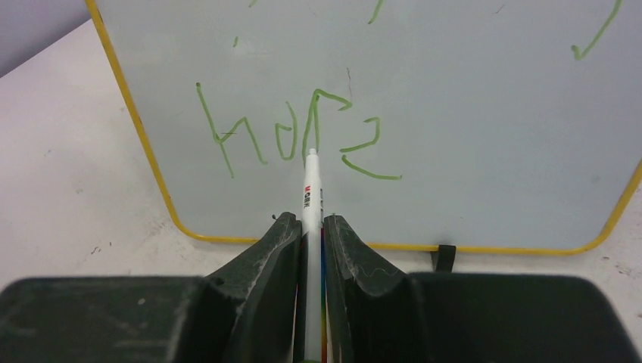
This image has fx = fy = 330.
**Question:** Find the distance between the spot at pixel column 115, row 58 and the camera. Reply in plain English.
**Answer:** Depth: 0.213 metres.

**Question:** Find the distance between the spot at pixel column 341, row 160 and the camera. Reply in plain English.
**Answer:** Depth: 0.234 metres.

**Question:** Find the distance between the spot at pixel column 400, row 202 and the camera. Reply in plain English.
**Answer:** Depth: 0.242 metres.

**Question:** Find the distance between the spot at pixel column 292, row 175 and the camera. Reply in plain English.
**Answer:** Depth: 0.250 metres.

**Question:** Find the distance between the spot at pixel column 529, row 143 and the camera. Reply in plain English.
**Answer:** Depth: 0.206 metres.

